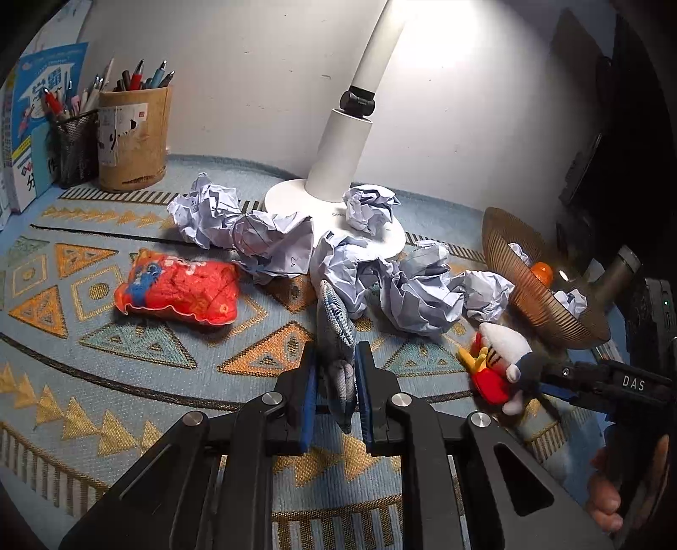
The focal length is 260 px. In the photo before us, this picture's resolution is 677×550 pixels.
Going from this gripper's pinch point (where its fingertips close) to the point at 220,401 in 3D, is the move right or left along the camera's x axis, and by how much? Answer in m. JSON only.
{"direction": "left", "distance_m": 0.061}

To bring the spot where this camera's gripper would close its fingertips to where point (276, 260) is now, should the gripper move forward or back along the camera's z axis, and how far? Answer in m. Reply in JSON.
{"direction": "forward", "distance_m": 0.043}

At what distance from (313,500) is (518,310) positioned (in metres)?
0.280

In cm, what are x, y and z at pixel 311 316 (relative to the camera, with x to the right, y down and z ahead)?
(-1.7, 2.4, 18.2)

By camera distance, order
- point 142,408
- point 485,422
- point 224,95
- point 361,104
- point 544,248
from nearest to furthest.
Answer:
point 485,422 → point 142,408 → point 361,104 → point 224,95 → point 544,248

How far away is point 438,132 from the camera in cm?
30.9

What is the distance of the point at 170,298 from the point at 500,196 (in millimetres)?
505

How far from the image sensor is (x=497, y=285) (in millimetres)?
217

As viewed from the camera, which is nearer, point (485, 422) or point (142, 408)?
point (485, 422)

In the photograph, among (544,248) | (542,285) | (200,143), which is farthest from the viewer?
(544,248)

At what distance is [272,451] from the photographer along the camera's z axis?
61 mm

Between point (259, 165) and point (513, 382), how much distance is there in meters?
0.371

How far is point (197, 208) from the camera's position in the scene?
0.177m

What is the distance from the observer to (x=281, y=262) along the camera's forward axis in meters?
0.174

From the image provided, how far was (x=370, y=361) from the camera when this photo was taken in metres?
0.100

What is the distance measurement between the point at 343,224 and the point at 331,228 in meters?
0.017

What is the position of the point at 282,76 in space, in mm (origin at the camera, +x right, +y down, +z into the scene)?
(-64, -250, 239)

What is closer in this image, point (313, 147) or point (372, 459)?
point (372, 459)

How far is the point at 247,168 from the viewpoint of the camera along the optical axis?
12.34 inches

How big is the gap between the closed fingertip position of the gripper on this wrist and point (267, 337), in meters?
0.051

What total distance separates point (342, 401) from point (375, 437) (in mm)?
35

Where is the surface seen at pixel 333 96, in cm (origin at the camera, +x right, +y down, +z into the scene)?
(-0.2, -23.3, 26.5)

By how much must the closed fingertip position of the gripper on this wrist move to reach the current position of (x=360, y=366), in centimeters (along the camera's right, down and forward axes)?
(1.0, -0.2, -3.2)

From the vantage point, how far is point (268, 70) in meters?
0.230

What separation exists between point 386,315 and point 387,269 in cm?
5.1

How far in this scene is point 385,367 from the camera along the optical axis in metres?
0.169

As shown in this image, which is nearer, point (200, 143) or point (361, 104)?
point (361, 104)
